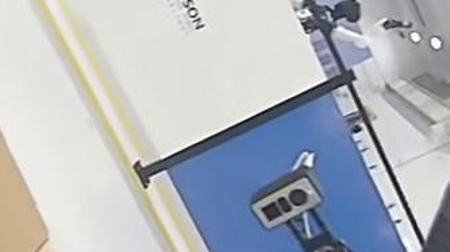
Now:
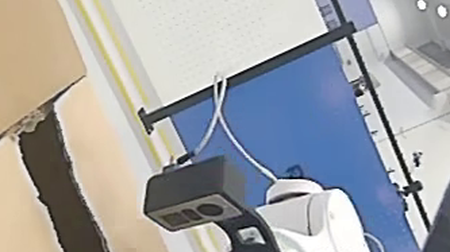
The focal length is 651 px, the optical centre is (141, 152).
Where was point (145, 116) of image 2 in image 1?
[141, 170]
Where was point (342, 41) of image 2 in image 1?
[340, 87]
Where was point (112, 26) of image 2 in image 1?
[105, 77]
